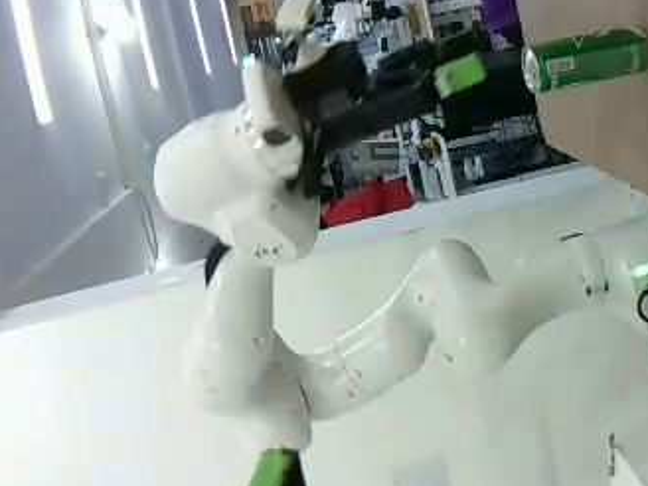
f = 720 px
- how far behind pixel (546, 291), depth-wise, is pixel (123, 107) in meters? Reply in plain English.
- 3.51 m behind.
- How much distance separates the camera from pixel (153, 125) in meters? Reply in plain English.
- I'd estimate 5.11 m.
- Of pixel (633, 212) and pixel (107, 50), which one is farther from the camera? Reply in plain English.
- Pixel (107, 50) is farther.
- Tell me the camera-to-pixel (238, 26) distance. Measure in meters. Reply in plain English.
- 7.77 m from the camera.
